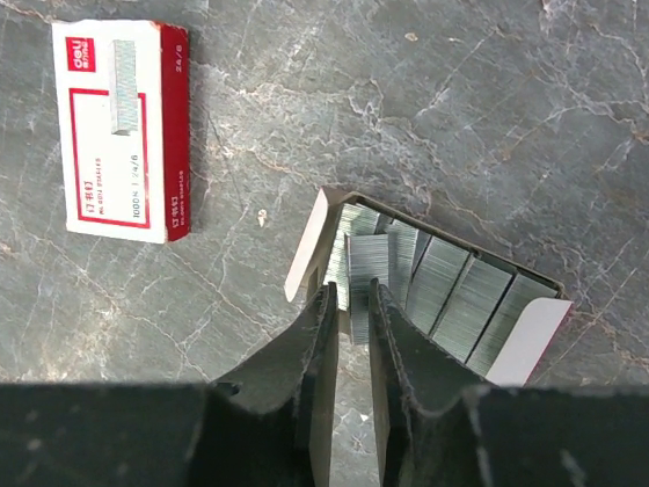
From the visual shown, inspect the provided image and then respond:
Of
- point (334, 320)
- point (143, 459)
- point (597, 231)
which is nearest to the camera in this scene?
point (143, 459)

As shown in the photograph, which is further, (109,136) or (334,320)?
(109,136)

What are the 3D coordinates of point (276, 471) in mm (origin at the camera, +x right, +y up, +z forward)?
(-5, -24, 54)

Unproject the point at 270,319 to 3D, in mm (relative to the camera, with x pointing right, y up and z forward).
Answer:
(-19, -27, 181)

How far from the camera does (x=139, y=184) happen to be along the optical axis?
0.163 m

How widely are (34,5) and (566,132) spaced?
0.178 m

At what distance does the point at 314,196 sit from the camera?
165 millimetres

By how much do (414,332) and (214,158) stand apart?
0.328ft

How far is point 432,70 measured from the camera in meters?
0.146

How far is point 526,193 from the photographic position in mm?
147

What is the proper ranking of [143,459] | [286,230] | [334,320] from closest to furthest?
[143,459], [334,320], [286,230]

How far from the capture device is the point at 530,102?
0.141 metres

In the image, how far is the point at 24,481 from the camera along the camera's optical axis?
0.103 ft

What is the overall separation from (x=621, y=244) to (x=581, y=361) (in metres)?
0.040

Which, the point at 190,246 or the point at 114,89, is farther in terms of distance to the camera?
the point at 190,246

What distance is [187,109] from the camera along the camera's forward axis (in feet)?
0.549

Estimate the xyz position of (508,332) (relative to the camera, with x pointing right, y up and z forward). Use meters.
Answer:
(0.056, -0.027, 0.149)

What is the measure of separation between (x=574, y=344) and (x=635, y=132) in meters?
0.067

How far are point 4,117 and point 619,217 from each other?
0.696 feet

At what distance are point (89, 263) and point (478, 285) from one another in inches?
5.60

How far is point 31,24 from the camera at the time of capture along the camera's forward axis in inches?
6.94

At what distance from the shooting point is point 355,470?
187 millimetres

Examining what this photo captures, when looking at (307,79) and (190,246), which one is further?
(190,246)
